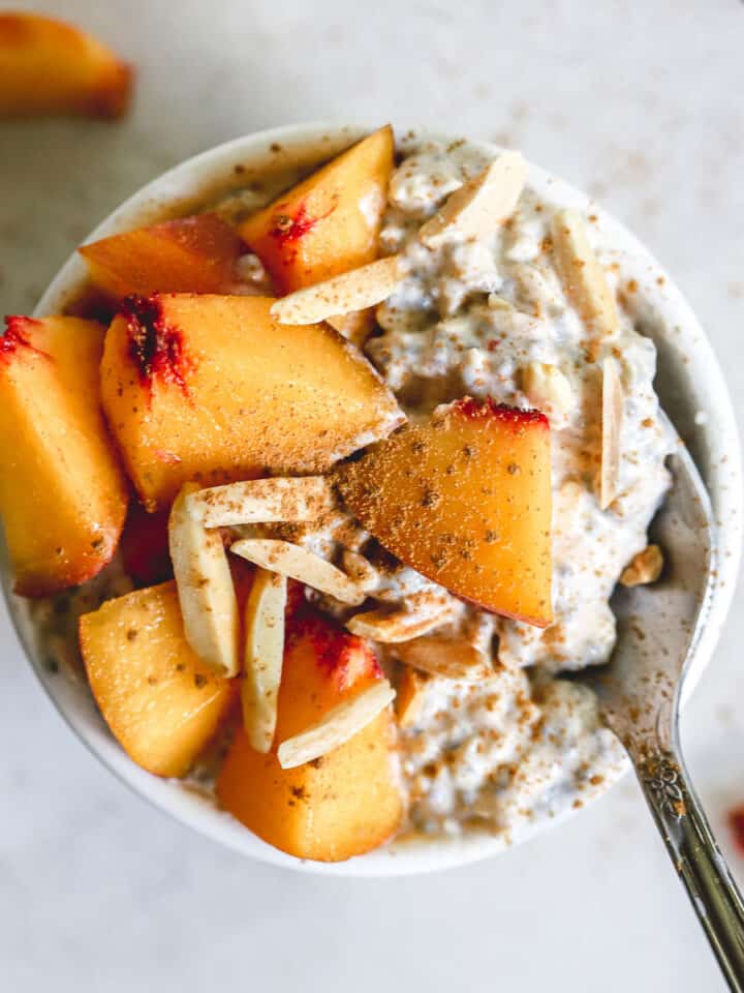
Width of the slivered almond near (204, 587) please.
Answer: approx. 0.7 centimetres
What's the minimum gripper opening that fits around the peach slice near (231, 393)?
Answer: approx. 2.5 centimetres
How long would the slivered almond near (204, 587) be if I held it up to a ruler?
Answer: approx. 2.7 centimetres
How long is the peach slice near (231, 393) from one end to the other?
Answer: approx. 4.0 centimetres
